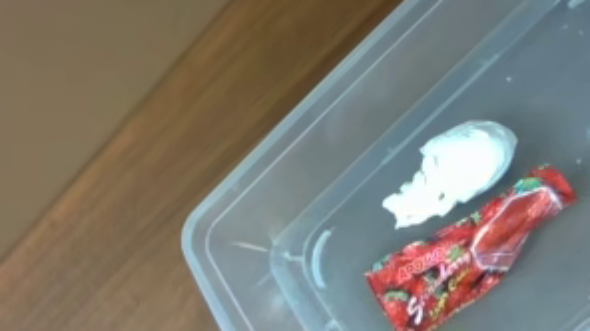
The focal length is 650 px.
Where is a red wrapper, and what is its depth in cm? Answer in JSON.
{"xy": [445, 270], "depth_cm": 39.4}
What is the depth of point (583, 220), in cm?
38.3
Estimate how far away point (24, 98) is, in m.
0.467
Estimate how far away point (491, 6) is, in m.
0.394
